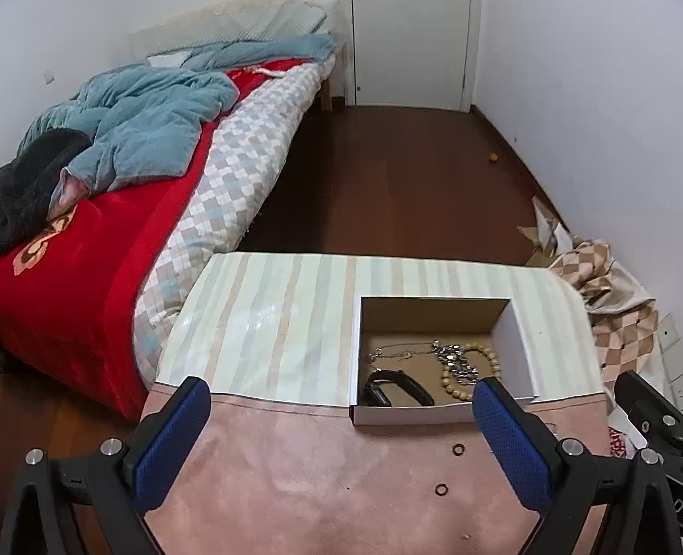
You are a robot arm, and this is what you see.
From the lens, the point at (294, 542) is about 0.2 m away.
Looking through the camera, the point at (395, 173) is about 1.4 m away.
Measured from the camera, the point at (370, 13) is 1.5 m away.
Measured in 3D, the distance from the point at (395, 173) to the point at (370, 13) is 1.2 m.
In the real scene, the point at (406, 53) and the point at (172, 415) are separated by 2.3 m, point to point.
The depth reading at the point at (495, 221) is 1.2 m.
